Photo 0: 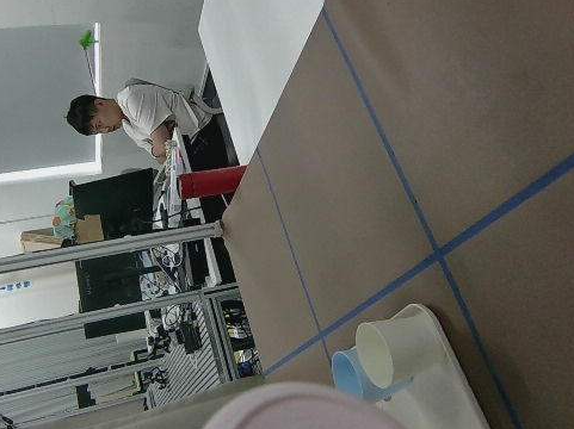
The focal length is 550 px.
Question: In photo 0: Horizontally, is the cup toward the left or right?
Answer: right

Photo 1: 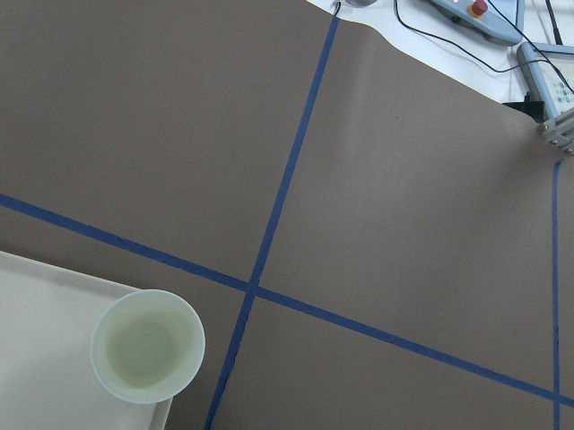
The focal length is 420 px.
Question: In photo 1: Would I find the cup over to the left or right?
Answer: left

